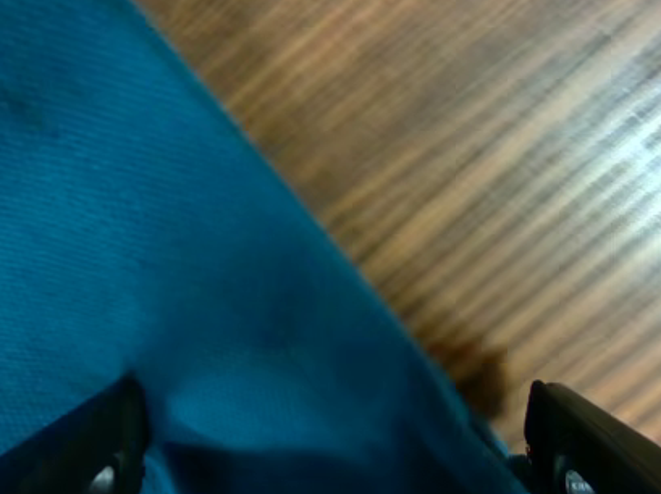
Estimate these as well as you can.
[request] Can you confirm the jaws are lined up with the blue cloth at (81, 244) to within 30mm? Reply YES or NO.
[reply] NO
